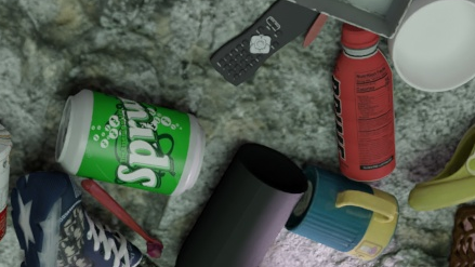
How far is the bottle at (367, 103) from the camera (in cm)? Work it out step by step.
Edge pixels: (360, 28), (366, 182)
Real span ≈ 16.2 cm
Span in pixels = √((366 − 360)² + (182 − 28)²) = 154 px
Focal length ≈ 990 px
Distance = focal length × real span / span in pixels = 990 × 16.2 / 154 = 104.1 cm
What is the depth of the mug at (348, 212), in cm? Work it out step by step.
Edge pixels: (300, 200), (393, 235)
Real span ≈ 11.0 cm
Span in pixels = √((393 − 300)² + (235 − 200)²) = 99 px
Distance = focal length × real span / span in pixels = 990 × 11.0 / 99 = 110.0 cm
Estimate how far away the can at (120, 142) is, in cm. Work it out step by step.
Edge pixels: (58, 127), (202, 160)
Real span ≈ 15.1 cm
Span in pixels = √((202 − 58)² + (160 − 127)²) = 148 px
Distance = focal length × real span / span in pixels = 990 × 15.1 / 148 = 101.0 cm
